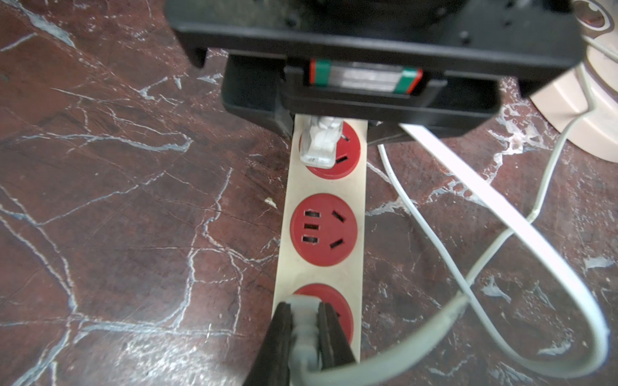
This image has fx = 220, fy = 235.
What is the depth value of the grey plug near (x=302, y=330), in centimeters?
8.6 centimeters
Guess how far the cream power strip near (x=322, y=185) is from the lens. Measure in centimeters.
12.4 centimeters
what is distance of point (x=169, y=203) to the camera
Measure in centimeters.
13.6 centimeters
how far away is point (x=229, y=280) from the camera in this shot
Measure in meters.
0.133 meters
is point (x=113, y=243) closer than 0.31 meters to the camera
yes
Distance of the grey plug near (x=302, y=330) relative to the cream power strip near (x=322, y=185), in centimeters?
6.8 centimeters
